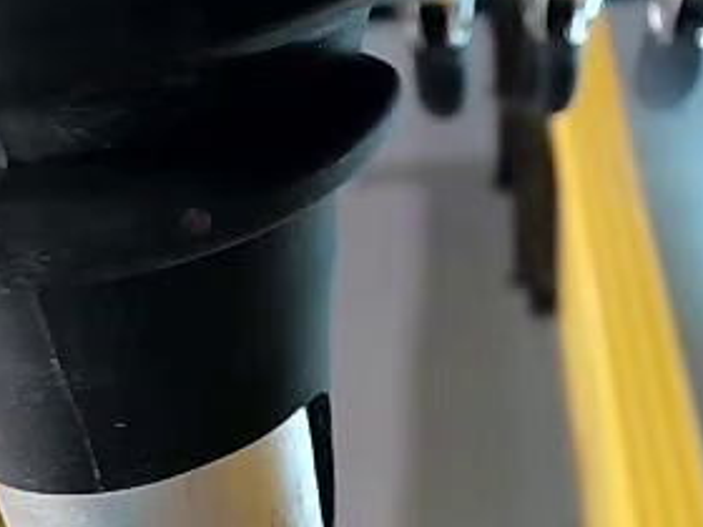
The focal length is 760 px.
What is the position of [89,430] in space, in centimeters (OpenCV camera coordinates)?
(-2.3, 1.4, 7.2)

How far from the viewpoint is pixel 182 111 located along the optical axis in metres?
0.058

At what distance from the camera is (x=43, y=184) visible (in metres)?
0.057

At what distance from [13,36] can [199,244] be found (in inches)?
0.76

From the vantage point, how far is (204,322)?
0.071 meters

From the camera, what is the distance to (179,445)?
2.96 inches

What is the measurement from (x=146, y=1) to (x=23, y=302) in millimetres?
27

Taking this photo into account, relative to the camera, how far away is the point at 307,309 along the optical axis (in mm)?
81

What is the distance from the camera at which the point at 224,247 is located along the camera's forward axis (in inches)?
2.46

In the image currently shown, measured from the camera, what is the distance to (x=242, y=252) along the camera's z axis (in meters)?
0.070

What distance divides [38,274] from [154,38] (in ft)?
0.065

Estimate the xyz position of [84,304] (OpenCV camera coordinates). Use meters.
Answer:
(-0.021, 0.003, 0.065)

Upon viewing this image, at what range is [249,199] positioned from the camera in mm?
61

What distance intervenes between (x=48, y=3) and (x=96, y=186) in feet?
0.043

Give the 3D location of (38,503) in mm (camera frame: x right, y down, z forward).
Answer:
(-29, 22, 77)

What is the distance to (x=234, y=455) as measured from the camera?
0.260 feet
